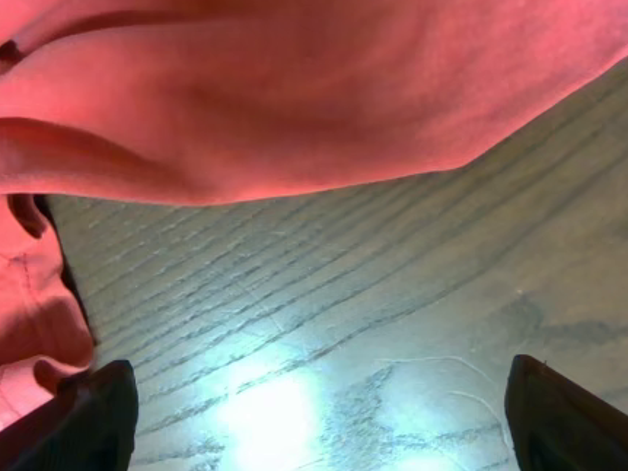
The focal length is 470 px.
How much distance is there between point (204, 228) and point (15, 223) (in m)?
0.066

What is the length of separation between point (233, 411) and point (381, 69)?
137 millimetres

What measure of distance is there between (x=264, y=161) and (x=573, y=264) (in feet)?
0.393

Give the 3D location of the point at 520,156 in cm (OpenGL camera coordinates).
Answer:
(7.4, 2.8, -16.7)

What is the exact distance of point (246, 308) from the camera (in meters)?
0.175

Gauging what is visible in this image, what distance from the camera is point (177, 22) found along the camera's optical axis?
15.5cm

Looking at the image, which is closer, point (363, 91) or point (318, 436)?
point (363, 91)

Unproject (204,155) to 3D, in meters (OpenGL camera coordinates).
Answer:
(-0.038, 0.028, -0.164)

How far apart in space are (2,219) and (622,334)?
232 millimetres

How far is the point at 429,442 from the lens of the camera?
7.32 inches

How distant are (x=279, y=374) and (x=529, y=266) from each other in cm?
10.2

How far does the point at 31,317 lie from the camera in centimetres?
17.3

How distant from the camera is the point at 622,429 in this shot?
0.213 ft

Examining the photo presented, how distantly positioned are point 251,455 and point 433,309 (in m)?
0.090

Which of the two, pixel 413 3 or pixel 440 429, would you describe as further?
pixel 440 429

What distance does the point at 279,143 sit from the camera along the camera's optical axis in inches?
6.45

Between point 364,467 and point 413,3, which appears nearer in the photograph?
point 413,3

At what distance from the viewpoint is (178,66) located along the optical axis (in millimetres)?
157

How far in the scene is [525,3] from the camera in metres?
0.157

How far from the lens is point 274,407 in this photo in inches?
7.15

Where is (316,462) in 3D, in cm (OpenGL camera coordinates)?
(0.1, -8.9, -18.6)
